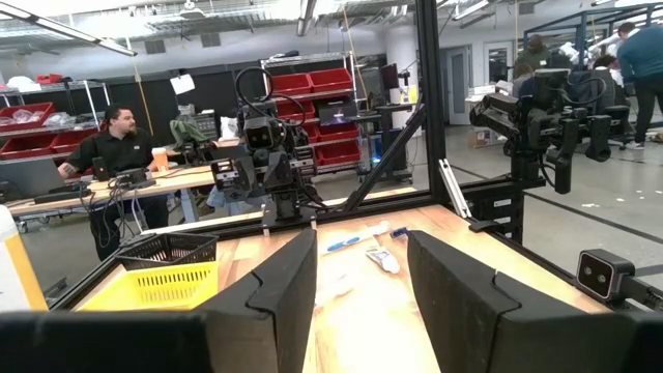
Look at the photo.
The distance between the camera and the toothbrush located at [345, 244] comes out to 0.64 m.
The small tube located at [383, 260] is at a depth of 0.53 m.
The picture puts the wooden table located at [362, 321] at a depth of 0.42 m.
